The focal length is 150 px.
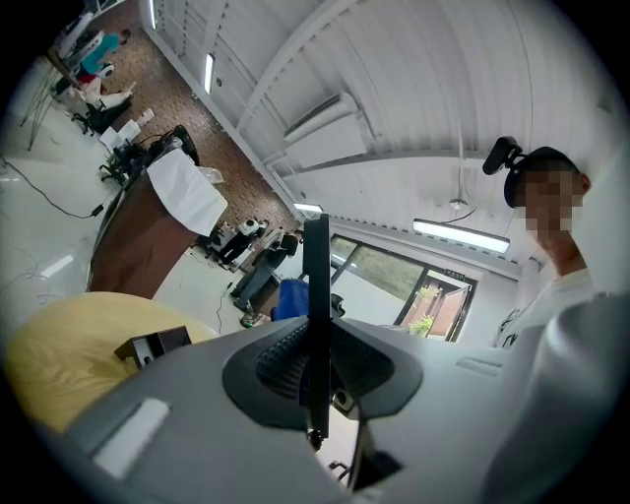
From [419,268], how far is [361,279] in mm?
1205

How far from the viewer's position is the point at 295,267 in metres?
3.969

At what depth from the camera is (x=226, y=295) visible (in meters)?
2.191

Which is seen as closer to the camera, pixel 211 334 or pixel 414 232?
pixel 211 334

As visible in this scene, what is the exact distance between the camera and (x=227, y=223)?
3648 millimetres

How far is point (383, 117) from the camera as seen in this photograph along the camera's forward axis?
4.386 feet

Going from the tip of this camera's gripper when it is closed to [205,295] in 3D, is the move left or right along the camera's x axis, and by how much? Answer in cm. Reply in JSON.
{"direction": "left", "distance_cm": 156.9}

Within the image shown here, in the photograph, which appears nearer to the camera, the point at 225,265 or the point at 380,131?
the point at 380,131

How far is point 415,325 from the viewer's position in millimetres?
2369

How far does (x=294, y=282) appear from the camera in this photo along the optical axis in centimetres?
18.3

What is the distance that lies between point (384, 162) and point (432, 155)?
621 mm

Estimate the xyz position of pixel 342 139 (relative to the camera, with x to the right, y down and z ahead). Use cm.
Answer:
(31.1, -136.0, 163.7)

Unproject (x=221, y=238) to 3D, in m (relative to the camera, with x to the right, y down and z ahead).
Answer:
(-2.255, -0.172, 3.147)

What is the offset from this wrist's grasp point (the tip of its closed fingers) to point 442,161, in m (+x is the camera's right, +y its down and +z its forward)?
(1.324, -0.952, 1.064)

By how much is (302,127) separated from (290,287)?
2420mm

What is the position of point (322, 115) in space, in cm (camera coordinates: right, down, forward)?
(5.9, -161.1, 148.1)

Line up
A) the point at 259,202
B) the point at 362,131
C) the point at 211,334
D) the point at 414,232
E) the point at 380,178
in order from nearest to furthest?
the point at 211,334 → the point at 362,131 → the point at 380,178 → the point at 414,232 → the point at 259,202

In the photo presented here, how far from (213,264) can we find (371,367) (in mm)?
3521

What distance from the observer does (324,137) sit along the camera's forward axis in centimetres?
176.7

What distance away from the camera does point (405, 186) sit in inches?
76.39

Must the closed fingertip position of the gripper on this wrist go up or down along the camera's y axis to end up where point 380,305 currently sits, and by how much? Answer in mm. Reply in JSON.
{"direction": "down", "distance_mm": 1073}

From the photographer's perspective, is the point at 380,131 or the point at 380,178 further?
the point at 380,178

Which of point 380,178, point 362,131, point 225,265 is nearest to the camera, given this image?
point 362,131

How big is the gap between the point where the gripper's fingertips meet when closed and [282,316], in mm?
60

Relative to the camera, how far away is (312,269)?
10.8cm

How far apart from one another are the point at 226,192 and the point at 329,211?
2841 millimetres

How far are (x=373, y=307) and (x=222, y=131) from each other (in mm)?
5492
